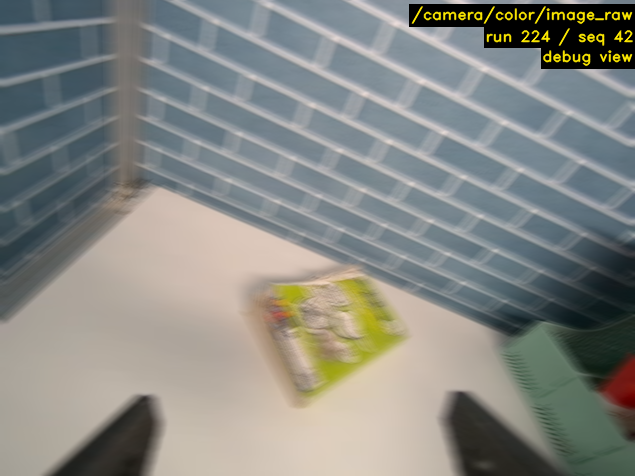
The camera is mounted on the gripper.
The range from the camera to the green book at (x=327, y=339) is 36.5 cm.
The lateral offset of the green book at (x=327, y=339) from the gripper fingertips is 3.1 cm right.
